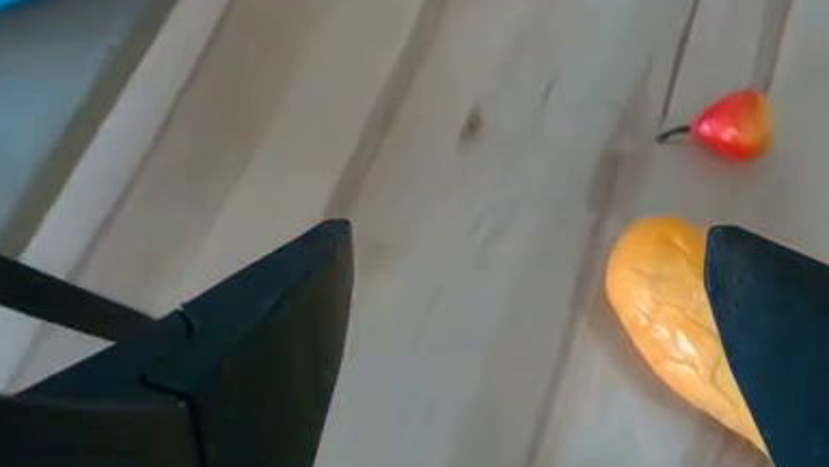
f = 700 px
### What's the planar correction from the current tool axis to the yellow fruit at (x=689, y=329)? I need it in cm. A rough figure will do.
That's 7 cm to the right and 9 cm down.

### Along the approach direction, how far must the gripper still advance to reach the yellow fruit at (x=689, y=329)? I need it in cm. A rough figure will do.
It's 11 cm.

